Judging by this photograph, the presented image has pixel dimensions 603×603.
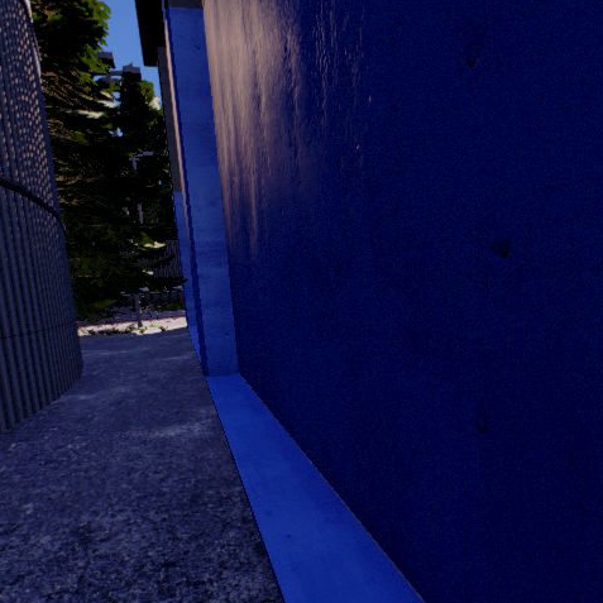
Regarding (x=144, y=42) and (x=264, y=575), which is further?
(x=144, y=42)

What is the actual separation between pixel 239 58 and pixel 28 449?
159 inches

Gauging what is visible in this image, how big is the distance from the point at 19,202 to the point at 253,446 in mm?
4425

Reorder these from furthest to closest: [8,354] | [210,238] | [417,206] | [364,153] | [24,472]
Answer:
[210,238]
[8,354]
[24,472]
[364,153]
[417,206]

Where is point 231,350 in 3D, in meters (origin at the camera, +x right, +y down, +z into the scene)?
(-1.05, 0.76, 5.96)

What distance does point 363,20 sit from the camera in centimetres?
162

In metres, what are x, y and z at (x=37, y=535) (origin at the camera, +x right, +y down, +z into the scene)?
(-1.51, 1.34, 2.12)

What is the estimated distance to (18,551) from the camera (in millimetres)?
1974

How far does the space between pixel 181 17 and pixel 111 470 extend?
5800 millimetres

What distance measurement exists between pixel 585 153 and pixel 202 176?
5545 mm

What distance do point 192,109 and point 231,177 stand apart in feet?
5.41

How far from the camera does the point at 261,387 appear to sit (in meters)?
4.34

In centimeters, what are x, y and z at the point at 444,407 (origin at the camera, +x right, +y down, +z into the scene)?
(45, 34, 129)

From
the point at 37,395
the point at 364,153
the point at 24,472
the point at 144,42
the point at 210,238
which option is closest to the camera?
the point at 364,153

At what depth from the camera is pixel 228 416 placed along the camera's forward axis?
3927 millimetres

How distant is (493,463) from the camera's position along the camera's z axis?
1095mm

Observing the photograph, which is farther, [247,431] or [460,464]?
[247,431]

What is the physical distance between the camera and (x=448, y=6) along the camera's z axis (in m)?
1.18

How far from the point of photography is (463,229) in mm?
1164

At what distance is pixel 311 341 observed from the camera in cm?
252

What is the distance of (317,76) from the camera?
2088 millimetres

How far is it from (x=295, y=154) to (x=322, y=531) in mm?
2120
